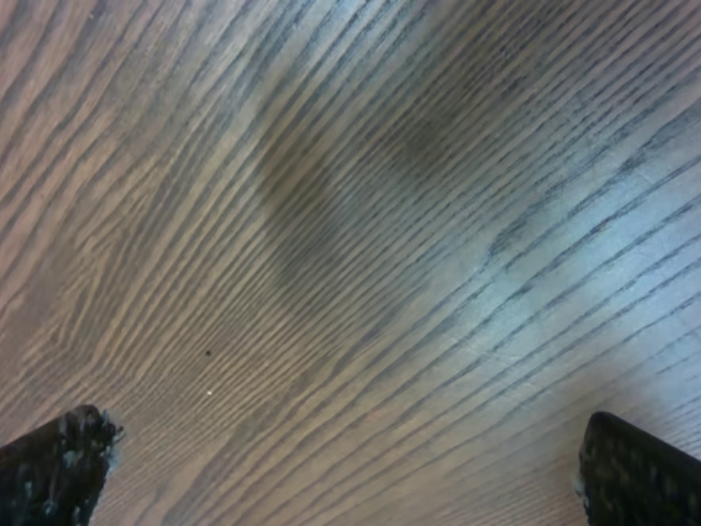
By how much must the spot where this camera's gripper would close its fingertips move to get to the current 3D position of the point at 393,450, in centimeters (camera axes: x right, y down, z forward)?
(1.9, 5.2, 12.3)

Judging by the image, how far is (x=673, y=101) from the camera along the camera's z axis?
126 mm

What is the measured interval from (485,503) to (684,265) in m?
0.146

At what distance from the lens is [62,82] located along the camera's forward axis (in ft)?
0.492

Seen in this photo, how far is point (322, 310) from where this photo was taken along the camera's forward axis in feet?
0.595

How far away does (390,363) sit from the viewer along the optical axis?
0.191 m

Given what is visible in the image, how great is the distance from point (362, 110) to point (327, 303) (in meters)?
0.073

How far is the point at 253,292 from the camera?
182mm

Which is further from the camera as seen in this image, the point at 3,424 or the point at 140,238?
the point at 3,424

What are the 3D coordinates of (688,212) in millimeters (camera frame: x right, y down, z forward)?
(102, -15, 141)

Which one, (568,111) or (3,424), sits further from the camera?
(3,424)

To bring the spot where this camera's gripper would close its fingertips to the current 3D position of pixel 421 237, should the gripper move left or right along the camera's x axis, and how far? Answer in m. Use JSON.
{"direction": "right", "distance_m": 0.023}

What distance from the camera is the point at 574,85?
0.420ft

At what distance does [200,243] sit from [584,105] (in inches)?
5.23

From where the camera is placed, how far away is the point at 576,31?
4.78 inches

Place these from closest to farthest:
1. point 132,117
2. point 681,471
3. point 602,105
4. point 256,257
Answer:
1. point 681,471
2. point 602,105
3. point 132,117
4. point 256,257

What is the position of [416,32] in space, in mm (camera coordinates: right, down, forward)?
(18, -62, 127)

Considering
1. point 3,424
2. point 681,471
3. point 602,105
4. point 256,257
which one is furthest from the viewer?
point 3,424

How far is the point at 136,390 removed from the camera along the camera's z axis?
22.3 centimetres

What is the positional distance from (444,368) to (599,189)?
3.45 inches

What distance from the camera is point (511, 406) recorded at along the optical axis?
19.3 centimetres

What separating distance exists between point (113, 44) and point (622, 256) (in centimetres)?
17.2

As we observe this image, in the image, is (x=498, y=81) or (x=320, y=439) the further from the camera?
(x=320, y=439)

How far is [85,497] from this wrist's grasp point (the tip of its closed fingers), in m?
0.050

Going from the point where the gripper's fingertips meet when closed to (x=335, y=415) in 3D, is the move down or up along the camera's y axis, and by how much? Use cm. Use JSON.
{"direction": "down", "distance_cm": 3.4}

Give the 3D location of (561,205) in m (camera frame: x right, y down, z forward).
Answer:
(0.065, -0.018, 0.146)

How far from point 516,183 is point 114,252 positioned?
0.148 m
